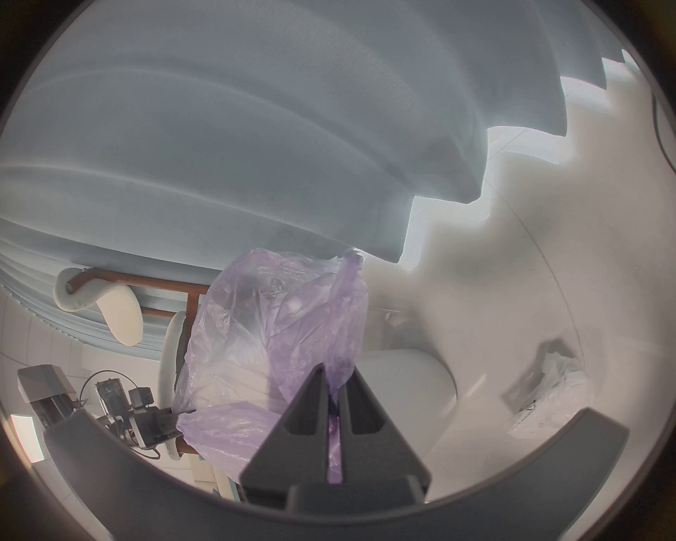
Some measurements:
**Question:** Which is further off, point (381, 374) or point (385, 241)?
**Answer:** point (385, 241)

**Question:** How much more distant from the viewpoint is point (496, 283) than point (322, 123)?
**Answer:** 3.0 cm

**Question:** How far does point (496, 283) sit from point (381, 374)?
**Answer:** 22.1 cm

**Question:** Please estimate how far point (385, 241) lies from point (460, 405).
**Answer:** 31.0 cm

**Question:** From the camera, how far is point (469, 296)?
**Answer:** 25.7 cm

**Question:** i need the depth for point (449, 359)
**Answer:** 25.8 cm

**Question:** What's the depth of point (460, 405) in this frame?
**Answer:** 21.8 cm

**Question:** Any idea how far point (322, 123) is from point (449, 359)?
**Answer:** 40.2 cm

